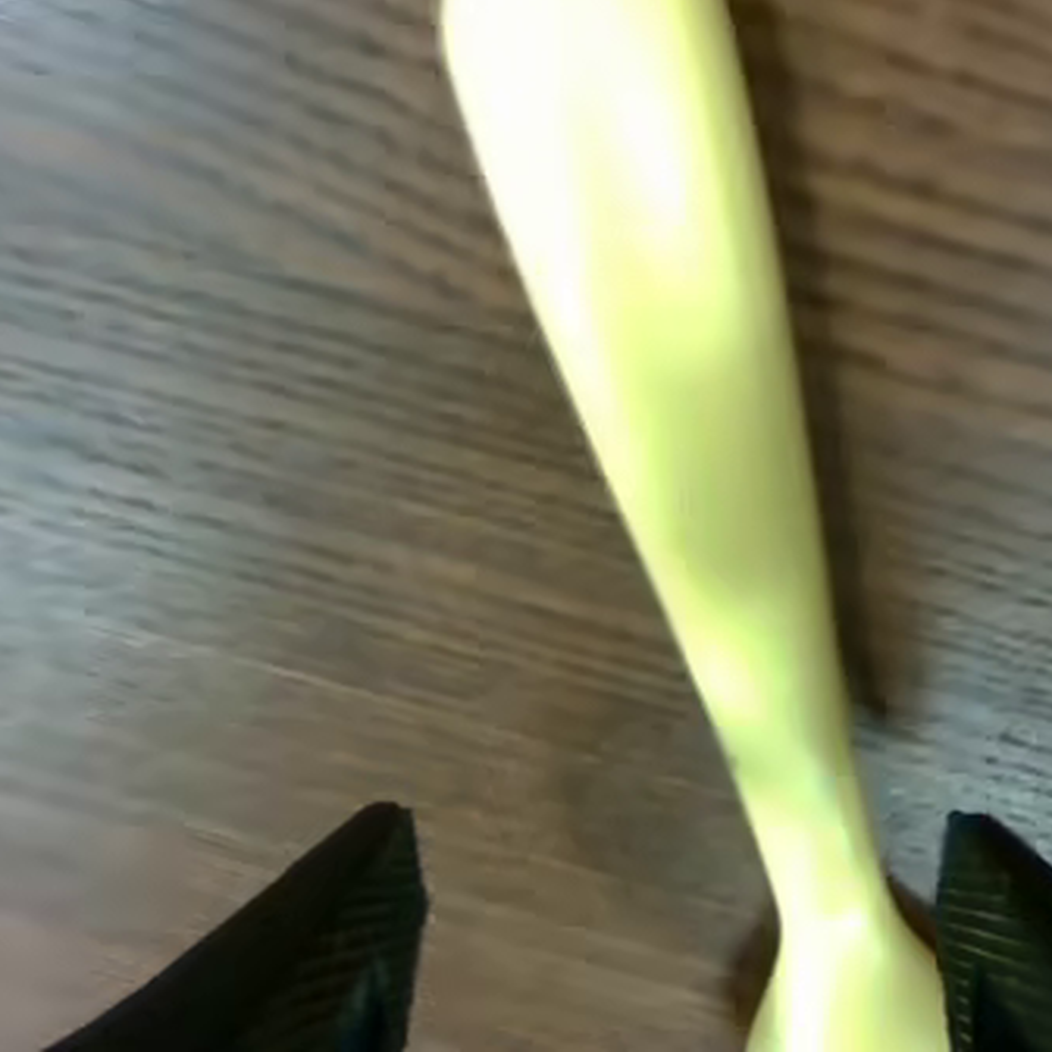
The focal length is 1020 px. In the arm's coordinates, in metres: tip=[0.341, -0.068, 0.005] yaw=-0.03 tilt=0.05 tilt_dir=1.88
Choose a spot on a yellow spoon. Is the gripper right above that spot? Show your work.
Yellow spoon: at (655, 333)
Going straight down, the gripper lands at: (678, 748)
Error right in the image ≈ -0.001 m
Error up in the image ≈ 0.048 m
Image right, in the arm's axes = (cos(yaw), sin(yaw)) = (cos(-0.03), sin(-0.03)) = (1.000, -0.030)
Image up, in the arm's axes = (-sin(yaw), cos(yaw)) = (0.030, 1.000)
Move = error right × image right + error up × image up = -0.001 × (1.000, -0.030) + 0.048 × (0.030, 1.000) = (0.000, 0.048) m
Goal = tip + move = (0.341, -0.068) + (0.000, 0.048) = (0.341, -0.020) m
Length of the move = √(0.000² + 0.048²) = 0.048 m
Lined up (within 0.02 m)? 0.048 ≥ 0.02, so no
